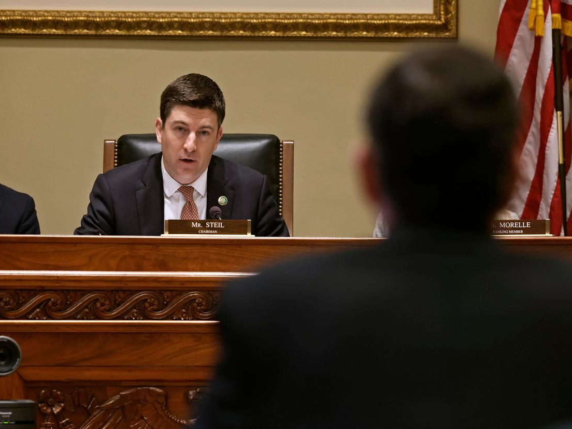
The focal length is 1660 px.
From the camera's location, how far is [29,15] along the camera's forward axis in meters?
8.88

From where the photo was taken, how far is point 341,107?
30.0 ft

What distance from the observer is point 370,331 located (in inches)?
65.2

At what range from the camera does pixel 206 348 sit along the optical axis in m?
4.39

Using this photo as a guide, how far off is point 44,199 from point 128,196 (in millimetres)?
2401

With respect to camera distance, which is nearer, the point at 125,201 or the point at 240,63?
the point at 125,201

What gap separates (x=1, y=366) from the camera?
3.69m

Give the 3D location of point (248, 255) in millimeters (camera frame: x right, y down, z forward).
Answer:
(-102, 113, 4554)

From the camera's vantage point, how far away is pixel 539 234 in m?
5.00

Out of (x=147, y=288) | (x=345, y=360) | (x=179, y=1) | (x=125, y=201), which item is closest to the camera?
(x=345, y=360)

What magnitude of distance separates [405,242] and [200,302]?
107 inches

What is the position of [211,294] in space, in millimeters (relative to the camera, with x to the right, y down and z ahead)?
(-200, 214, 4471)

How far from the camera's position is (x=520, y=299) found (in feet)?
5.49

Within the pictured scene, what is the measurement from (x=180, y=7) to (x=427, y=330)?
291 inches

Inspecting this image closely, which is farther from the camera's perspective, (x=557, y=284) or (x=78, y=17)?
(x=78, y=17)

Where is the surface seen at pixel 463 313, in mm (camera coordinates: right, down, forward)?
(178, 99, 1662)

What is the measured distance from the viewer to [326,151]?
912 centimetres

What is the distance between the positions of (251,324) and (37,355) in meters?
2.67

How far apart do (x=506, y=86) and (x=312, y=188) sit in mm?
7394

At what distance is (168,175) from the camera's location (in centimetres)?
688

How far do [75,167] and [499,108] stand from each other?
7440 millimetres

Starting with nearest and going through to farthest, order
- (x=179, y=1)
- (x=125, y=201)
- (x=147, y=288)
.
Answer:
(x=147, y=288)
(x=125, y=201)
(x=179, y=1)

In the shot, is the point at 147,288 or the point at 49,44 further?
the point at 49,44
